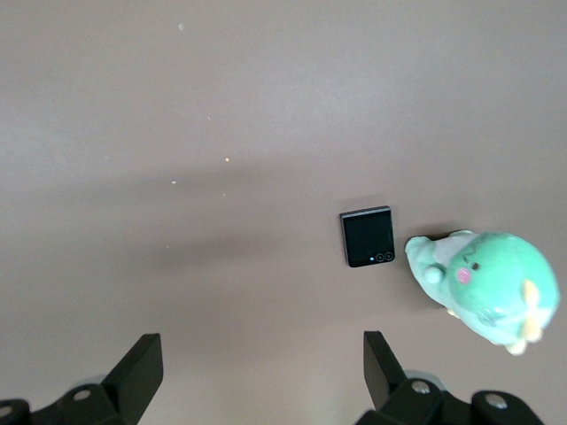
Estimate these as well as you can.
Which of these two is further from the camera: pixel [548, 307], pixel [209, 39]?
Pixel [209, 39].
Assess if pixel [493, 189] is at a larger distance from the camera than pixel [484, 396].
Yes.
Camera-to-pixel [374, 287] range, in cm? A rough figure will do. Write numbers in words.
Fifty-three centimetres.
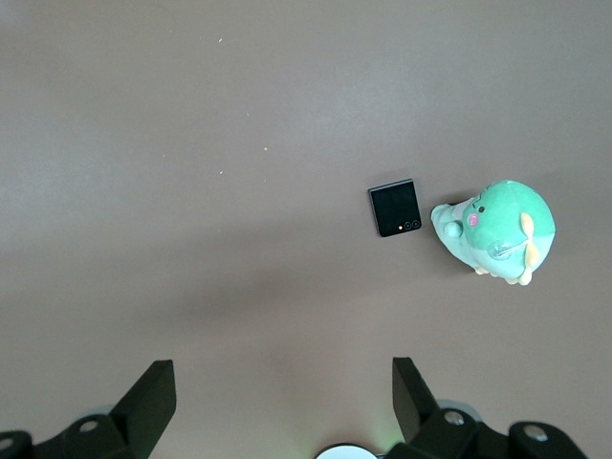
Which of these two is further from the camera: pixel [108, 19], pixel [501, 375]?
Pixel [501, 375].
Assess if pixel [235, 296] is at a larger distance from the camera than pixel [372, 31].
Yes.
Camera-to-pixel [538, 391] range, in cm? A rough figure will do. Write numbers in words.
Sixty-six centimetres.
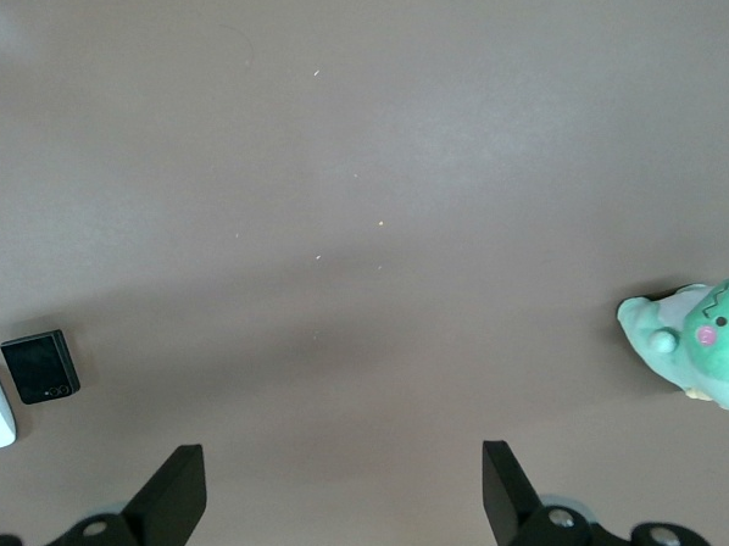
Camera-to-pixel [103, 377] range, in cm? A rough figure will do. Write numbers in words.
Fifty-nine centimetres.
